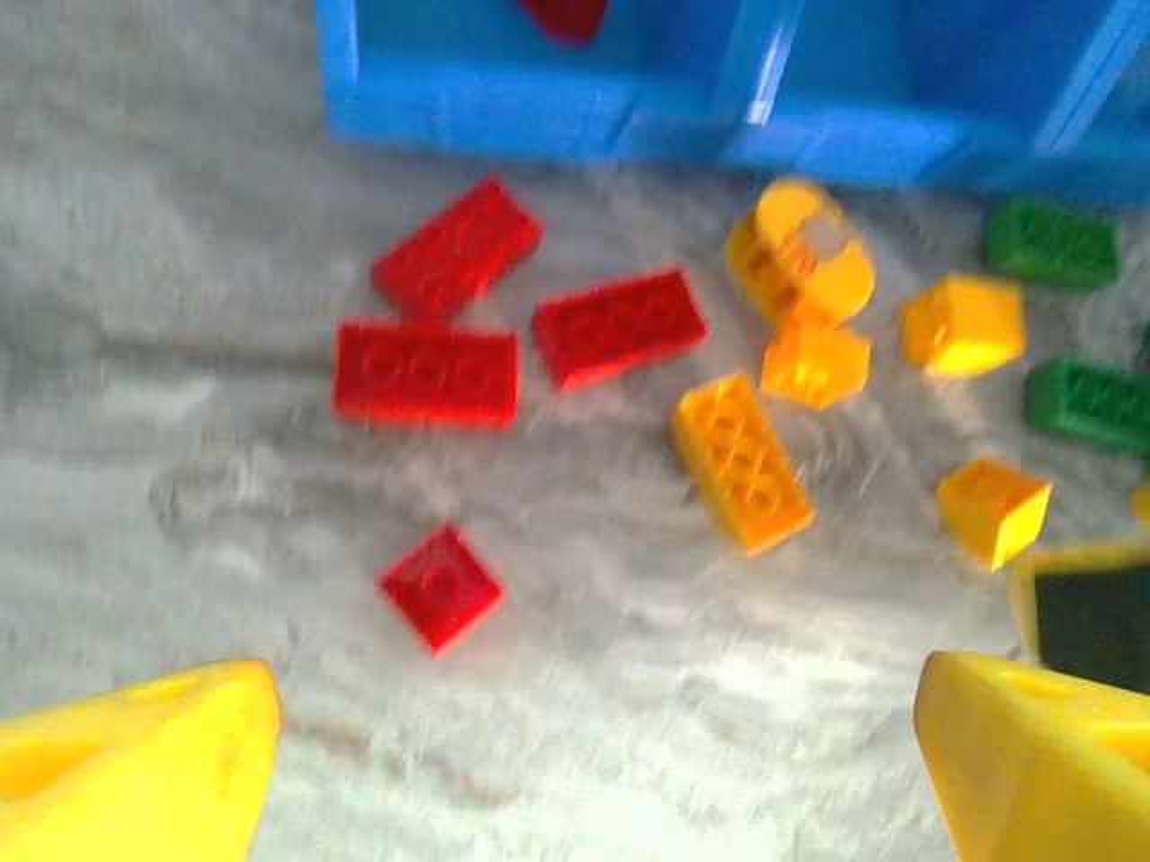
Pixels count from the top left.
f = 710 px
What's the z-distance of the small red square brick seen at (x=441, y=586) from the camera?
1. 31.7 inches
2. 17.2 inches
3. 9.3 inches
3. 9.3 inches
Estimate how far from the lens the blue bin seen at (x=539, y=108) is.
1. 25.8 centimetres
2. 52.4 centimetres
1. 25.8 centimetres
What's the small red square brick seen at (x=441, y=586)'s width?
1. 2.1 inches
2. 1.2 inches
2. 1.2 inches
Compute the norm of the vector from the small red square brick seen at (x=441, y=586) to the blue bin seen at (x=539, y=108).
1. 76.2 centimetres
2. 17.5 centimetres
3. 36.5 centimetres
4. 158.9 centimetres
2. 17.5 centimetres
